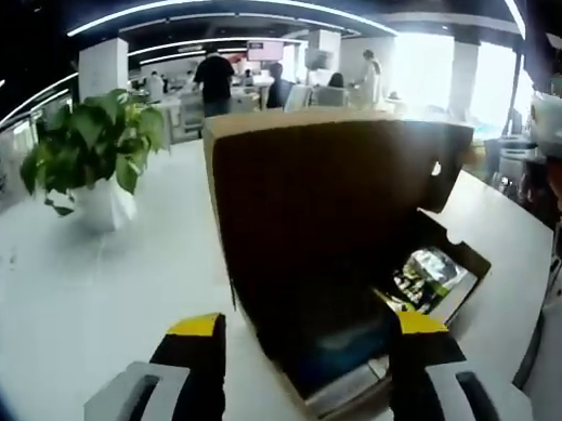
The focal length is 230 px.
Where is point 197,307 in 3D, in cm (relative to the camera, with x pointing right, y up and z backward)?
(-11.8, -13.1, -27.9)

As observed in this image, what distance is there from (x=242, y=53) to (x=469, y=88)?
212.56 inches

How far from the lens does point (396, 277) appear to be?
22.3 cm

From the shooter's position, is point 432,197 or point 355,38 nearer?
point 432,197

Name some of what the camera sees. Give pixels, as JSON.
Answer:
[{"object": "open shoe box", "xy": [322, 195]}, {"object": "potted plant", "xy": [89, 162]}, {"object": "white table", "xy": [83, 303]}]

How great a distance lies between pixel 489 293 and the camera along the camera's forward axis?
248 millimetres

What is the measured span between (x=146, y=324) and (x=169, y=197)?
0.347m

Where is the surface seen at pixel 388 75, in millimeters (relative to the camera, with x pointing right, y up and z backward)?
(2455, 3287, -4334)

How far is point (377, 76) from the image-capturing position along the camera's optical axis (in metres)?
2.946

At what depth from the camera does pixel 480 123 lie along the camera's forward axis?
265.8cm

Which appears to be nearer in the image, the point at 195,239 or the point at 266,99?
the point at 195,239

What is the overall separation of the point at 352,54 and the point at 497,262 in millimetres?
6621

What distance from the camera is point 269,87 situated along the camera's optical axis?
2770 mm

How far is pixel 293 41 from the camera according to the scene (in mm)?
5161

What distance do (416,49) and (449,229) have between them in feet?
18.187

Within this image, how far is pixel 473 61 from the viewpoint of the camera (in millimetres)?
2541

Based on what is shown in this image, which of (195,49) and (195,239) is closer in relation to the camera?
(195,239)

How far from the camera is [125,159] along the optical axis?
320 mm
